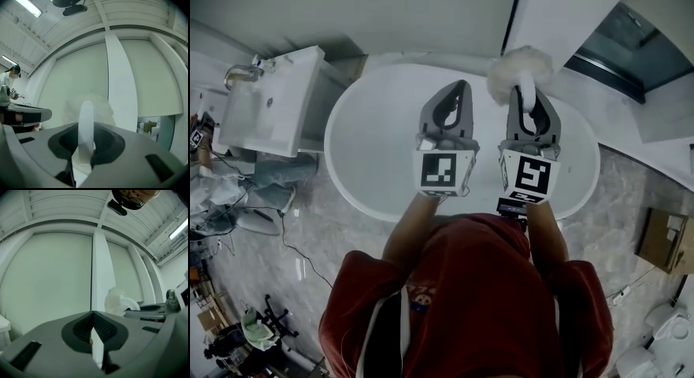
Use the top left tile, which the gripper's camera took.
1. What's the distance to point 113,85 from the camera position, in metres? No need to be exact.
~0.45 metres
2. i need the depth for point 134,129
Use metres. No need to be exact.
~0.28 metres
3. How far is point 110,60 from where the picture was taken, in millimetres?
~552 millimetres
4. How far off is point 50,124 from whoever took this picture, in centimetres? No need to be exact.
~64 centimetres
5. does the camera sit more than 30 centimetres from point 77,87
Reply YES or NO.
YES
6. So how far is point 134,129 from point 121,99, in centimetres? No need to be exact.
~23 centimetres
